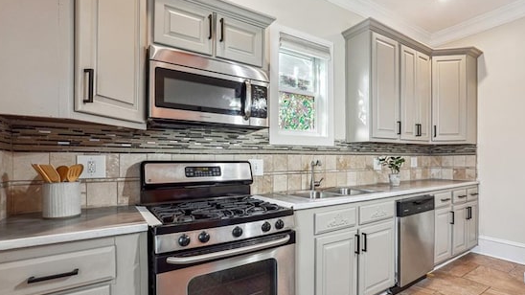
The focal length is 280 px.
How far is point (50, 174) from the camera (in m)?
1.364
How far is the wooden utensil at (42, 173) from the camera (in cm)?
133.0
